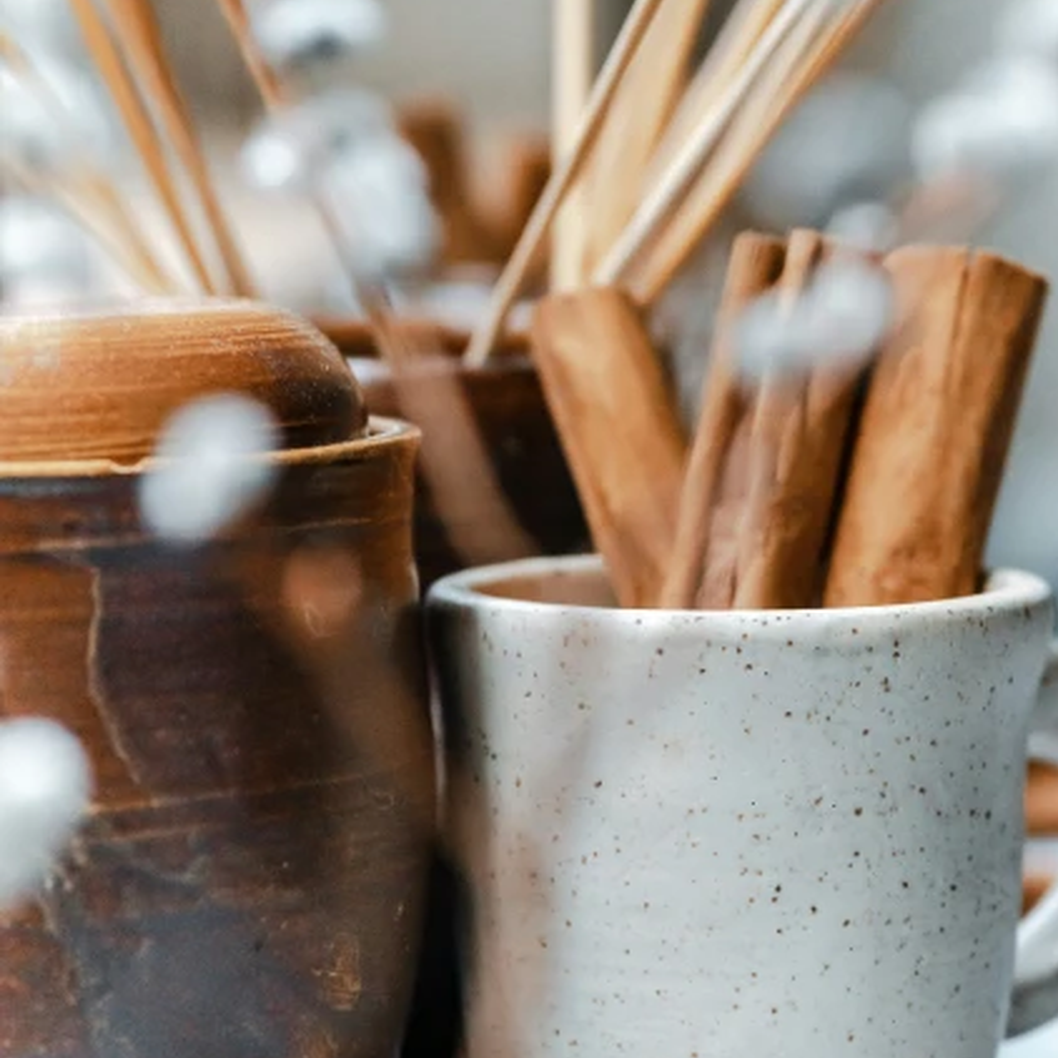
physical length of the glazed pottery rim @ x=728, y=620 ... 80 mm.
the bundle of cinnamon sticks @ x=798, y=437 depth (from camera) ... 449 mm.
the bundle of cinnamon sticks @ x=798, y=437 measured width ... 60 mm.
